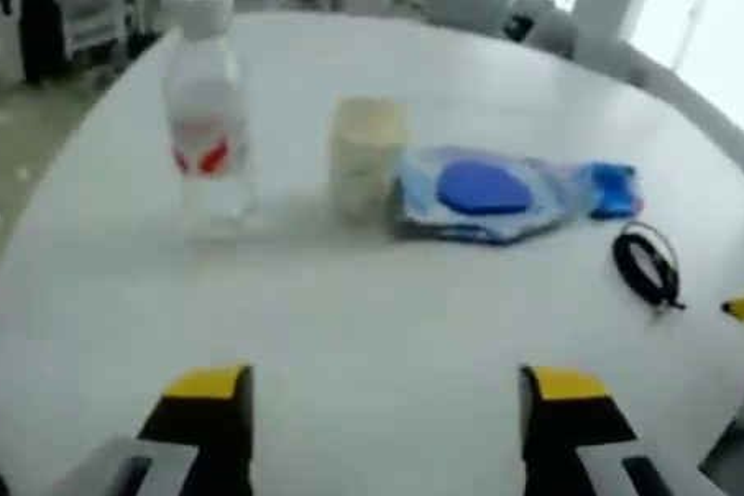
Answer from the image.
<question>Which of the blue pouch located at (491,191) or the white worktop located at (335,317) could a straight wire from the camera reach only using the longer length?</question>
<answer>The blue pouch</answer>
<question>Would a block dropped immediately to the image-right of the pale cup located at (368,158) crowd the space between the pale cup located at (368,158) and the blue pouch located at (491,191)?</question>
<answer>Yes</answer>
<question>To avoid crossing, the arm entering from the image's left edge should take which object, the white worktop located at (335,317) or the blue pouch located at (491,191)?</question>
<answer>The white worktop</answer>
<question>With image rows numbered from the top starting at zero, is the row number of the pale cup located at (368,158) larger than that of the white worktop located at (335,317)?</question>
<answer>No</answer>
